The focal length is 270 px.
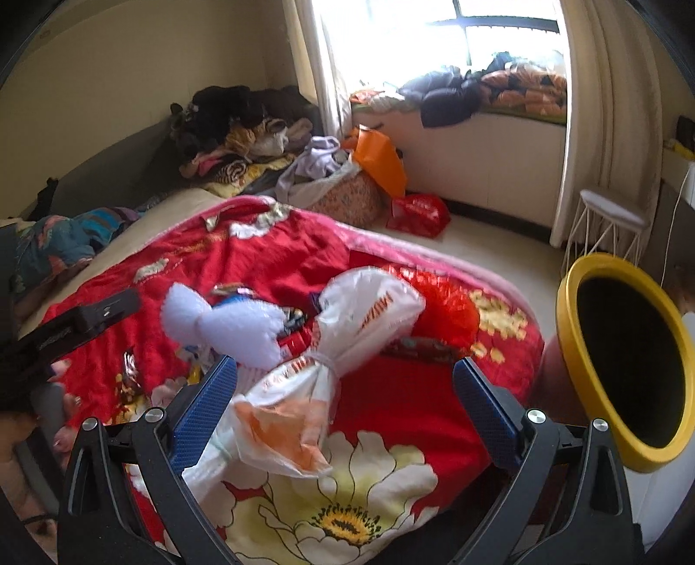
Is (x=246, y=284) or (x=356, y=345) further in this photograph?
(x=246, y=284)

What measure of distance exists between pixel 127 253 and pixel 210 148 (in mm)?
908

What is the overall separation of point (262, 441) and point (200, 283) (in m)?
0.291

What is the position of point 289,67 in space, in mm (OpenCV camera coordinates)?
(-487, -1865, 1680)

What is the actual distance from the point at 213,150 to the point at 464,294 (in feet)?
5.513

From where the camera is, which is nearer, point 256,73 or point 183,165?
point 183,165

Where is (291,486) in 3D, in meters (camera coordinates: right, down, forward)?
(-0.037, 0.134, 0.138)

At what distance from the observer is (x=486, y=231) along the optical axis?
1.315m

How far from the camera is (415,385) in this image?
195 millimetres

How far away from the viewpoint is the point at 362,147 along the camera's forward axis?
51.42 inches

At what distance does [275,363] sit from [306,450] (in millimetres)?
81

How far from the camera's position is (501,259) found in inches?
44.10

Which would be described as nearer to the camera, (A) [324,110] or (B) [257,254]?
(B) [257,254]

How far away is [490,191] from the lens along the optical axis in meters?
1.258

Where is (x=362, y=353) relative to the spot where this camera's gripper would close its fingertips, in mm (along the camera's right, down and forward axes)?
(10, 12, 53)

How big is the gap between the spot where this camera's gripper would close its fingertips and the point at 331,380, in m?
0.045

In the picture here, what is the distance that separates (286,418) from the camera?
0.135 meters

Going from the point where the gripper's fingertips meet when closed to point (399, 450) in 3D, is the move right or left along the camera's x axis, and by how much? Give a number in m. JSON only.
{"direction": "right", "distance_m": 0.037}

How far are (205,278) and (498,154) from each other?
4.610 ft

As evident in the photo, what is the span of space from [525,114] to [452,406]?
53.36 inches

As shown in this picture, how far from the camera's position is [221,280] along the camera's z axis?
1.178 feet

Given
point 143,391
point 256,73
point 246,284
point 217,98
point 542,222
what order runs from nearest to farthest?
1. point 143,391
2. point 246,284
3. point 542,222
4. point 217,98
5. point 256,73

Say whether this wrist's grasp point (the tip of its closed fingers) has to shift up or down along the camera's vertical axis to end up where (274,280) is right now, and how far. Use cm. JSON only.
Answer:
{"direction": "up", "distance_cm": 4.2}

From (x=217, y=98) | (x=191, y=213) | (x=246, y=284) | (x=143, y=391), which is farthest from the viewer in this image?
(x=217, y=98)

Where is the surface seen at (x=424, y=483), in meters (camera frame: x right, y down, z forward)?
(0.053, 0.135, 0.139)

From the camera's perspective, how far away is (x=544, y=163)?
0.926 meters

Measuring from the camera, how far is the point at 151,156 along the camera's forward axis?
143.7cm
